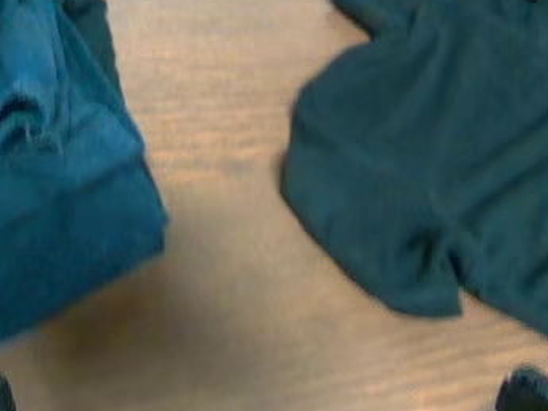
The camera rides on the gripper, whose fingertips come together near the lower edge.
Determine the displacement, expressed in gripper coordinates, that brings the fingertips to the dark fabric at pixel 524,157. right: 8.0 in, down: 2.4 in and forward: 11.8 in
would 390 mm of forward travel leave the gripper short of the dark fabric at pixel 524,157 nope
